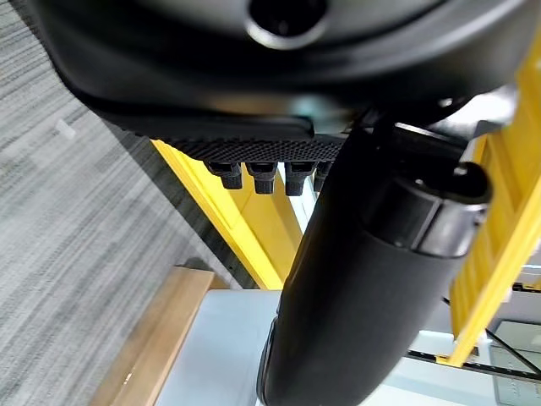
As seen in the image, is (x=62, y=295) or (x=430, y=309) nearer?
(x=430, y=309)

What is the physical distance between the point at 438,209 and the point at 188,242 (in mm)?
1113

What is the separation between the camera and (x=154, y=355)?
703 millimetres

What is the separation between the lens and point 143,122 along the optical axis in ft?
0.216

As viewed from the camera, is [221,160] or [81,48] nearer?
[81,48]

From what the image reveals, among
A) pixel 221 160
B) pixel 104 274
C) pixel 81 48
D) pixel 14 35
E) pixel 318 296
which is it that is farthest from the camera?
pixel 104 274

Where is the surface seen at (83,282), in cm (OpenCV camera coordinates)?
(-53.8, 18.0, 71.1)

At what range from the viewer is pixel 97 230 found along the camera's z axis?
73.6 cm

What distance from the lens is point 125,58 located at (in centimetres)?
5.2

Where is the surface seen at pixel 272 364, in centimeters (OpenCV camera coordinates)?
(-0.3, 5.4, 9.5)

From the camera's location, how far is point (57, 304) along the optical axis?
2.160 ft

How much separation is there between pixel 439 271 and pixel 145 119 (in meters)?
0.081

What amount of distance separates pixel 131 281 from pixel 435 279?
0.957 m

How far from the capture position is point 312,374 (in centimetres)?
8.4

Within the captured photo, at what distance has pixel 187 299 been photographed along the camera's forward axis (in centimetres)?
78.5

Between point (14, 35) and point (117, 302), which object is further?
point (117, 302)

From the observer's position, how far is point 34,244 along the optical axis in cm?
61.0

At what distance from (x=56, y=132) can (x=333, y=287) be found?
829 mm

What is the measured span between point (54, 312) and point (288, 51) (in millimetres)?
873

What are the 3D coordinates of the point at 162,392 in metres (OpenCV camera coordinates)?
(-0.289, 0.431, 0.640)

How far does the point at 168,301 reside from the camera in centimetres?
80.6

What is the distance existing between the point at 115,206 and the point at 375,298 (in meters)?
0.878

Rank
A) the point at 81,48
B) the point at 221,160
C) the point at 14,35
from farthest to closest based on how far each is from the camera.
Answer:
the point at 14,35 → the point at 221,160 → the point at 81,48
